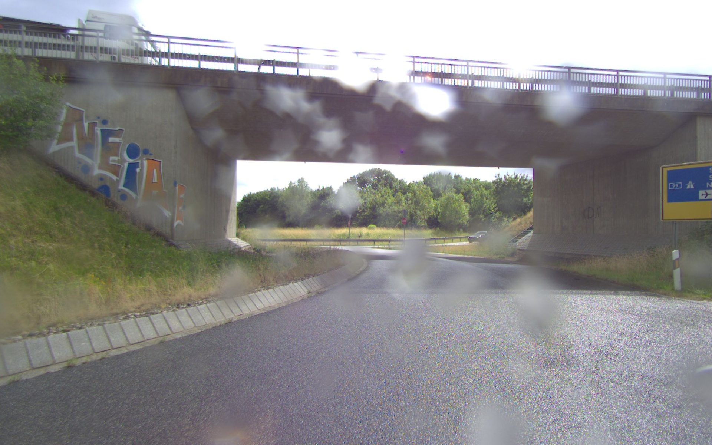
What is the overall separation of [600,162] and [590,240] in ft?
14.0

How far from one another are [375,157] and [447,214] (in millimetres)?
41667

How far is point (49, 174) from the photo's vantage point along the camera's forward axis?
33.0 ft

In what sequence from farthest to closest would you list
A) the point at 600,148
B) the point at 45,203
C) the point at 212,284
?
the point at 600,148 > the point at 45,203 > the point at 212,284

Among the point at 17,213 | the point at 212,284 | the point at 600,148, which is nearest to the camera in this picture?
the point at 212,284

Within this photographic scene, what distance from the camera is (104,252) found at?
8.36 m

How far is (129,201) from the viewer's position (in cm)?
1221

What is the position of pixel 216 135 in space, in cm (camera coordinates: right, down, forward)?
(-623, -377, 1602)

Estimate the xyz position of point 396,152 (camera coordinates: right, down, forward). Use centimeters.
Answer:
(208, -386, 2015)

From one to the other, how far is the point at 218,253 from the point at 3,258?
181 inches

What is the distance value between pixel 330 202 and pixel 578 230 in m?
58.4

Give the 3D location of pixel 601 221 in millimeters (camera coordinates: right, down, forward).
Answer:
(13524, -186, 20351)

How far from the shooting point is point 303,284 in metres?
7.96

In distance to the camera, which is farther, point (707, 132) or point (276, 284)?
point (707, 132)

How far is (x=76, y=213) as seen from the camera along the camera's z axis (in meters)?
9.21

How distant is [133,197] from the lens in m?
12.2

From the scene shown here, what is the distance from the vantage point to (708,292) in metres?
8.44

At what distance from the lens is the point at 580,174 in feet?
72.0

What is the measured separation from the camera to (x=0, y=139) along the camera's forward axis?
9256 mm

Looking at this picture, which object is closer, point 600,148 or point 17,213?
point 17,213

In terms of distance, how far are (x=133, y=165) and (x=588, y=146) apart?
20.0m

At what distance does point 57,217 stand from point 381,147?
44.2 feet

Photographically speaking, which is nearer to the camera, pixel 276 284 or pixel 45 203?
pixel 276 284
